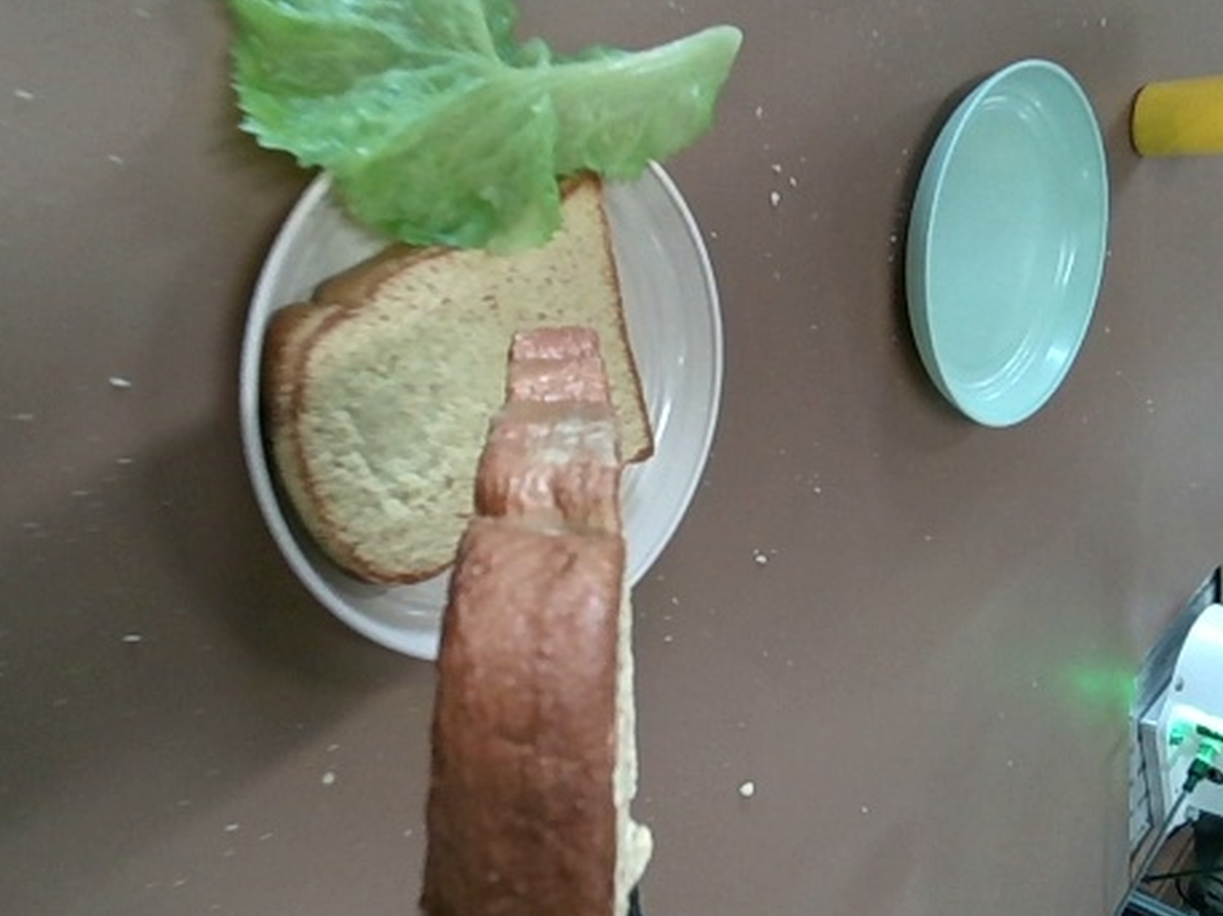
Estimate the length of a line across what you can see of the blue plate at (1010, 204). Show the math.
Physical size ≈ 19.8 cm
Edges: (971, 418), (1043, 62)
Size in pixels = √((1043 − 971)² + (418 − 62)²) = 363 px
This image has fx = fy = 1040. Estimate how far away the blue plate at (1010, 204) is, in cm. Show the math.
Depth = focal length × physical size ÷ size in pixels = 1040 × 19.8 ÷ 363 = 56.7 cm
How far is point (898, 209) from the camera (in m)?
0.54
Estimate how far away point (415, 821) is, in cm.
40.1
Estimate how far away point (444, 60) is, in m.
0.32
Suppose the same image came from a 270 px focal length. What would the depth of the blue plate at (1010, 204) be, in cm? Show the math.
Depth = focal length × physical size ÷ size in pixels = 270 × 19.8 ÷ 363 = 14.7 cm
